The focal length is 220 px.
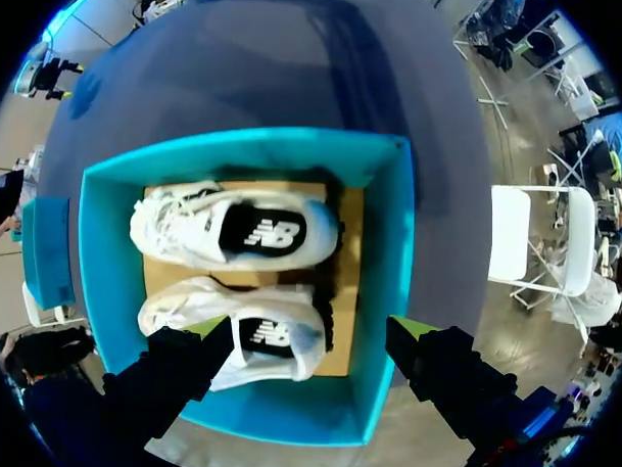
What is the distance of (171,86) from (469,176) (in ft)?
1.870

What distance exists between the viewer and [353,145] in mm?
148

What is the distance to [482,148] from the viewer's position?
26.9 cm

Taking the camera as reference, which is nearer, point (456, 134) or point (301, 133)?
point (301, 133)

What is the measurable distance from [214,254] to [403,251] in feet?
0.489

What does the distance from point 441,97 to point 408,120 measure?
10.1cm

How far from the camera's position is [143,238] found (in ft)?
0.703

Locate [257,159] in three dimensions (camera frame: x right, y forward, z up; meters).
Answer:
(-0.050, 0.192, 0.070)

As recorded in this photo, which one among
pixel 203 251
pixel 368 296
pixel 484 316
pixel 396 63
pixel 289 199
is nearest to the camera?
pixel 203 251

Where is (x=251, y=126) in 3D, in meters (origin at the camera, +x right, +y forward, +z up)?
(-0.087, 0.283, 0.158)

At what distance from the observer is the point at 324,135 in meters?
0.142

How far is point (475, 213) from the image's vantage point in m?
0.273

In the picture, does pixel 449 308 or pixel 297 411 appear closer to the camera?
pixel 297 411

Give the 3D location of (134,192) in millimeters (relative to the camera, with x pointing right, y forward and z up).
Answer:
(-290, 263, 69)

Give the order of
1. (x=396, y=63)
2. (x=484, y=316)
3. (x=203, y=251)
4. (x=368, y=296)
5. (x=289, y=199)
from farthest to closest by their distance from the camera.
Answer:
(x=484, y=316), (x=396, y=63), (x=368, y=296), (x=289, y=199), (x=203, y=251)

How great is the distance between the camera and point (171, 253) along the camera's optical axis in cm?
19.9

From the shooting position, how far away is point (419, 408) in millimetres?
758

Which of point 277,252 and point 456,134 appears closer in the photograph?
point 277,252

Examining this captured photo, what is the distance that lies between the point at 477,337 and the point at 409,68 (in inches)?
62.43

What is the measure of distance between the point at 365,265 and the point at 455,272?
161mm

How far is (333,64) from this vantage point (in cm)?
27.5

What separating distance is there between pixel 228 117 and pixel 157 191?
0.524 ft

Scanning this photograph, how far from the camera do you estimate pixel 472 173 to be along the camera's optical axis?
0.271 meters
